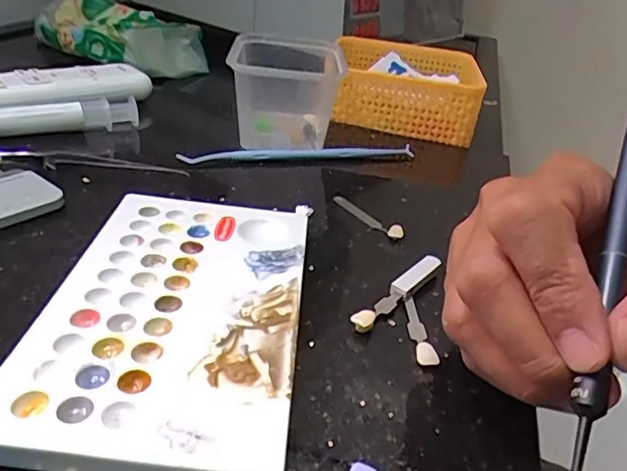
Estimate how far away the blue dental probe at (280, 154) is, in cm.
37.4
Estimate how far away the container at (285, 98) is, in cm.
41.0
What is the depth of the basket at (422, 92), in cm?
49.7
